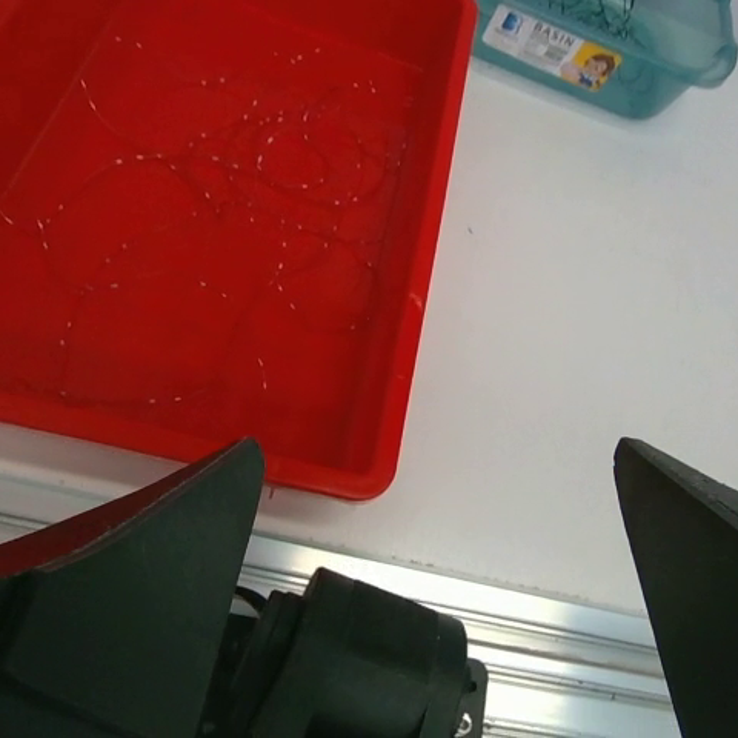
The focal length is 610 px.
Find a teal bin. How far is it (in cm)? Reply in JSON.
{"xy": [626, 57], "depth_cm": 54.9}
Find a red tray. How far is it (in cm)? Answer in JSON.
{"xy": [199, 185], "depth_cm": 43.5}
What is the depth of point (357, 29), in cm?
52.9
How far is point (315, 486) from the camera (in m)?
0.308
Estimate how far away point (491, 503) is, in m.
0.418
